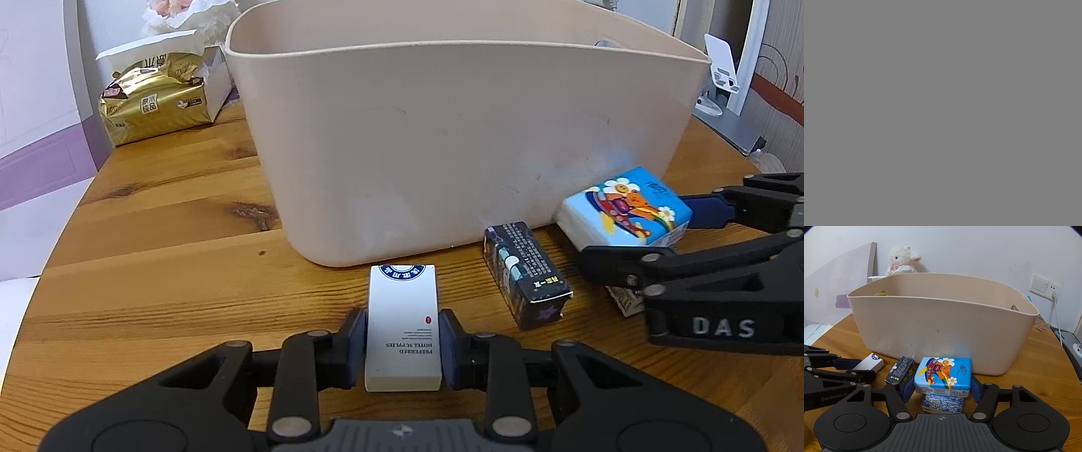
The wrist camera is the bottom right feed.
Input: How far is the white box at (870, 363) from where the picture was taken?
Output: Roughly 18.7 centimetres from the viewpoint.
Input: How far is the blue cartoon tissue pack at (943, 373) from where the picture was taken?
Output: Roughly 13.3 centimetres from the viewpoint.
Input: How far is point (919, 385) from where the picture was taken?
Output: Roughly 12.7 centimetres from the viewpoint.
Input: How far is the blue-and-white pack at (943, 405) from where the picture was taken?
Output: Roughly 13.7 centimetres from the viewpoint.
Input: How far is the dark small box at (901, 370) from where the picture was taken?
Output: Roughly 17.3 centimetres from the viewpoint.
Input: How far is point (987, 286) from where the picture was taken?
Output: Roughly 27.6 centimetres from the viewpoint.
